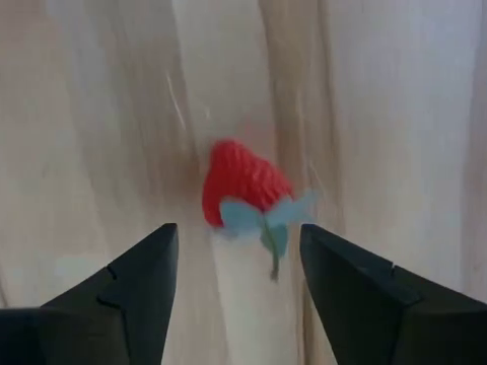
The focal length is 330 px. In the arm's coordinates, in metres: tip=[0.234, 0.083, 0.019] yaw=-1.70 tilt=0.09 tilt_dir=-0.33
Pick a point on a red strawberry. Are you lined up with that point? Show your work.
Red strawberry: pixel (244, 177)
Where the gripper would land: (243, 217)
Error right in the picture ≈ 0.000 m
Error up in the picture ≈ 0.016 m
Picture right, in the arm's axes = (cos(yaw), sin(yaw)) = (cos(-1.70), sin(-1.70)) = (-0.129, -0.992)
Picture up, in the arm's axes = (-sin(yaw), cos(yaw)) = (0.992, -0.129)
Move = error right · picture right + error up · picture up = 0.000 · (-0.129, -0.992) + 0.016 · (0.992, -0.129) = (0.016, -0.002) m
Target = tip + move = (0.234, 0.083) + (0.016, -0.002) = (0.250, 0.081) m
Length of the move = √(0.016² + (-0.002)²) = 0.016 m
Lined up (within 0.02 m)? 0.016 < 0.02, so yes
